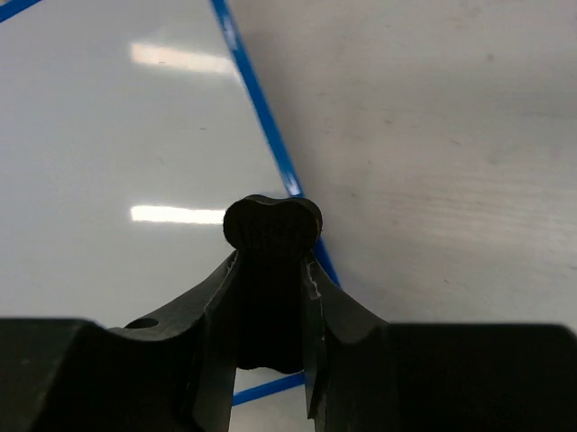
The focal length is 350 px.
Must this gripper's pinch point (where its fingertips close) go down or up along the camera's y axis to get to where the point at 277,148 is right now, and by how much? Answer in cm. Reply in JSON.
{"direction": "up", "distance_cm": 5.6}

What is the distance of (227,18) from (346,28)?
0.273 feet

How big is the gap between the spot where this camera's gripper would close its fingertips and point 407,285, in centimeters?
6.0

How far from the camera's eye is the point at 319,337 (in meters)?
0.064

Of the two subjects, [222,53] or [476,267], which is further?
[222,53]

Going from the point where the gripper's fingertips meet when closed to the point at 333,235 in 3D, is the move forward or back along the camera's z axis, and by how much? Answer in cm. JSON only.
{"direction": "forward", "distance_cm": 2.4}

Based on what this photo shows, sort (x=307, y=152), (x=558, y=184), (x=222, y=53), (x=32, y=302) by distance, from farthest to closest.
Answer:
(x=32, y=302) → (x=222, y=53) → (x=307, y=152) → (x=558, y=184)

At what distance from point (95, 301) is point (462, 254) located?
245mm

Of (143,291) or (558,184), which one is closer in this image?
(558,184)

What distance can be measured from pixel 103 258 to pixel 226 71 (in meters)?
0.159

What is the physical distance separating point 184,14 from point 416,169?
7.57 inches

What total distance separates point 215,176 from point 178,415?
16.3 centimetres

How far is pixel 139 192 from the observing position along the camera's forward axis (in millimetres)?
243

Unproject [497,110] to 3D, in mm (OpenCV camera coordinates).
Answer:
(86, -46, 144)

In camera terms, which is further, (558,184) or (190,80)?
(190,80)

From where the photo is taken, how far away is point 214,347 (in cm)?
8.1

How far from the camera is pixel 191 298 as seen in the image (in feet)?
0.307

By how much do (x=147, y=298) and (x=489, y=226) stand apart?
0.201 meters

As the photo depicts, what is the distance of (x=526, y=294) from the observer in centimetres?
13.3

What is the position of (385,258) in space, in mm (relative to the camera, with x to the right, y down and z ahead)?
(44, 17, 160)

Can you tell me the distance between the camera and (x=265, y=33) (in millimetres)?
205

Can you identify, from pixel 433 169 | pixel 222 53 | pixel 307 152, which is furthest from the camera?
pixel 222 53

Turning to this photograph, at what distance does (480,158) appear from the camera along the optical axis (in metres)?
0.145

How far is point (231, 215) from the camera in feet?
0.451

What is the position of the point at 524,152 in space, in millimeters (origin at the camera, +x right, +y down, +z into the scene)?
(93, -27, 138)

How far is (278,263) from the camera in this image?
0.453 ft

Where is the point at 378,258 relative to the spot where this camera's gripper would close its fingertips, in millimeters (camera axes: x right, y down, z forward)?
(47, 1, 12)
